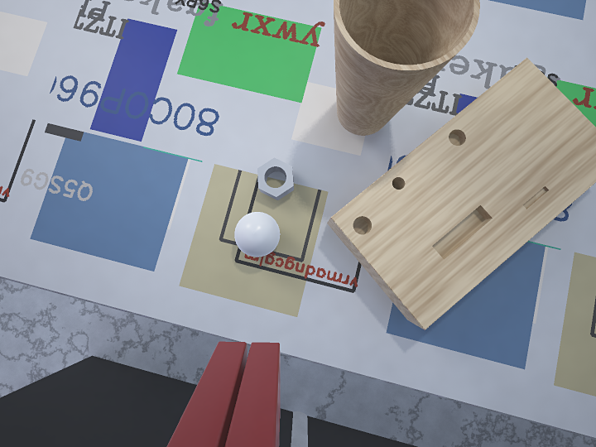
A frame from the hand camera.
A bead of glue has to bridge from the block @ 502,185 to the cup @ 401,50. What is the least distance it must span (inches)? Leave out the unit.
1.3

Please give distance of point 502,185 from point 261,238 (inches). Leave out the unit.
8.0

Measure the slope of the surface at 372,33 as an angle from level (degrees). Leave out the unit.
83

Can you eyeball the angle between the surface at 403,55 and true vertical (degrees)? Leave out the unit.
7

